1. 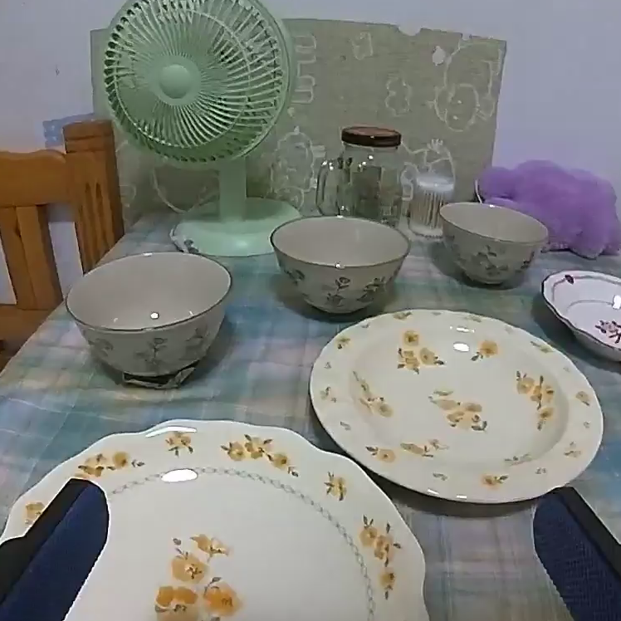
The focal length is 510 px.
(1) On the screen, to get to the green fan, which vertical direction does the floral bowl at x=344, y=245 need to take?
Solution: up
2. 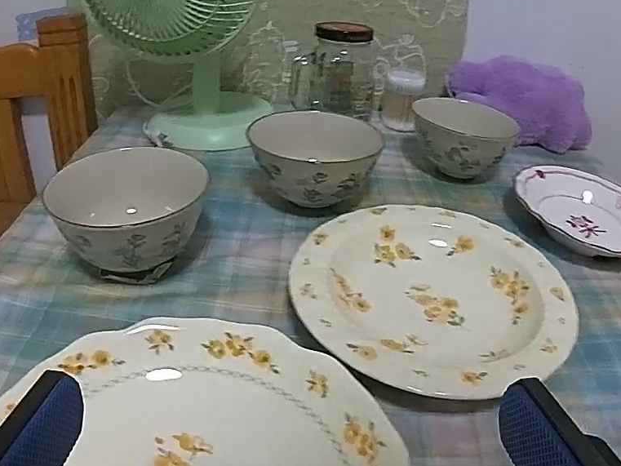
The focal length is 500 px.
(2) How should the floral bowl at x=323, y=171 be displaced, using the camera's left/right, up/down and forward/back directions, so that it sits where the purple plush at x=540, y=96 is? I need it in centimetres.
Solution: 32.0 cm right; 13.6 cm up; 20.9 cm forward
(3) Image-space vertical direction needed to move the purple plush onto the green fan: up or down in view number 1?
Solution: up
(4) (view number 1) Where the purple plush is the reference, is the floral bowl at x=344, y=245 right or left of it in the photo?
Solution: left
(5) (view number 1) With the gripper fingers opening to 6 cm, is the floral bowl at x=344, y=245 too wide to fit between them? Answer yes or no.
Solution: yes
